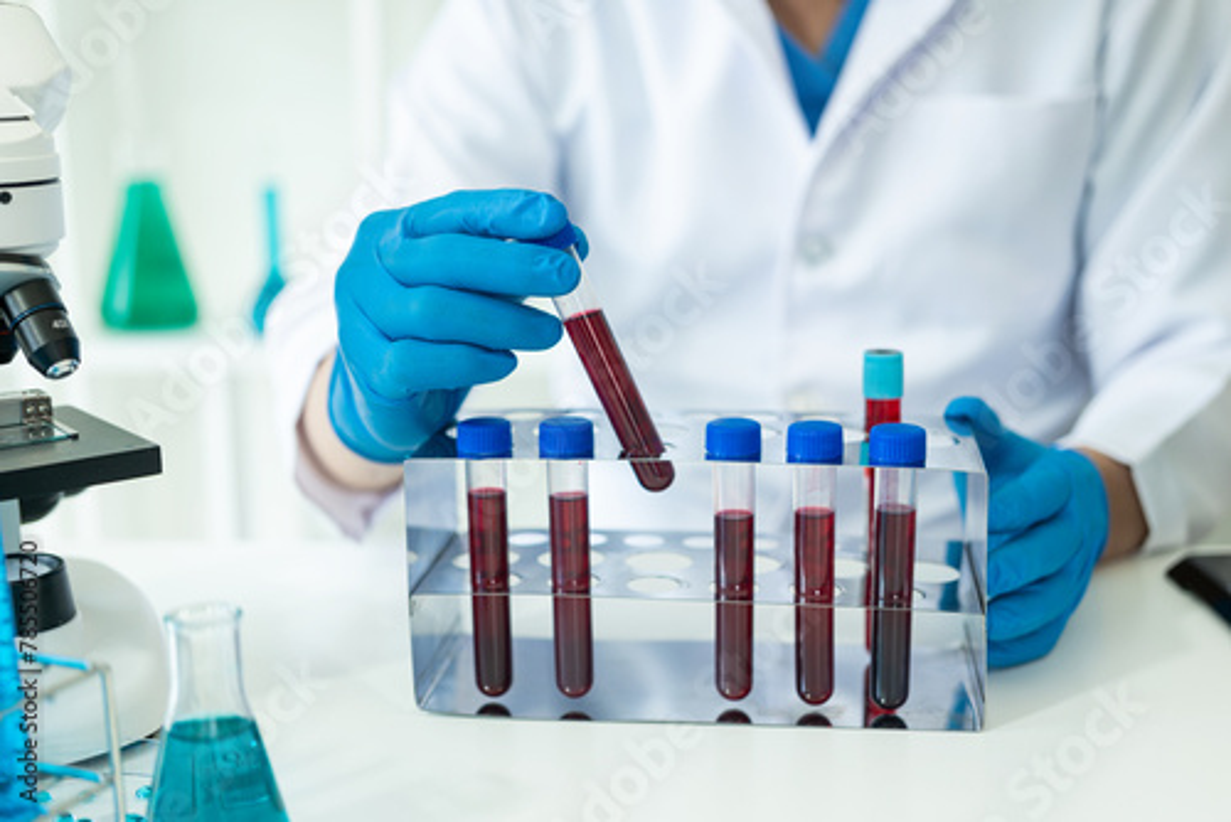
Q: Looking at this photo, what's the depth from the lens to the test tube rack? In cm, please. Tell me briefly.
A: Roughly 86.2 centimetres.
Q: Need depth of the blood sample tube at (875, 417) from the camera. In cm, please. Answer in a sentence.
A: That's 88.4 centimetres.
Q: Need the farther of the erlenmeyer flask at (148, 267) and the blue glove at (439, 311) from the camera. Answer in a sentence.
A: The erlenmeyer flask is more distant.
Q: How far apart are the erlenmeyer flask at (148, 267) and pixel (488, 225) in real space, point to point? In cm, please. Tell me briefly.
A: Roughly 86.1 centimetres.
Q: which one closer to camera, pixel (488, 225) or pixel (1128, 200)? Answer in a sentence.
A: Pixel (488, 225) is the nearer one.
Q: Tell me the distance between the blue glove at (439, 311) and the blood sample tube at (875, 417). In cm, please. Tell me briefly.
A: About 19.2 centimetres.
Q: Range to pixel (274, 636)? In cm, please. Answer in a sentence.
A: That's 95.3 centimetres.
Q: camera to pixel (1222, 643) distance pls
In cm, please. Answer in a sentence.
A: It's about 92.7 centimetres away.
